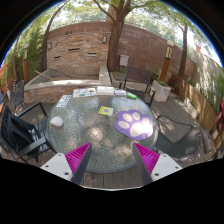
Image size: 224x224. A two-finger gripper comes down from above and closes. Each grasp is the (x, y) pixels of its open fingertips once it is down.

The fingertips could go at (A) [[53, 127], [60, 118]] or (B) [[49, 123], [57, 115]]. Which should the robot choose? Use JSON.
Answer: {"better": "A", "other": "slips"}

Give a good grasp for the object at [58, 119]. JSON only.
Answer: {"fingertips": [[52, 127], [62, 119]]}

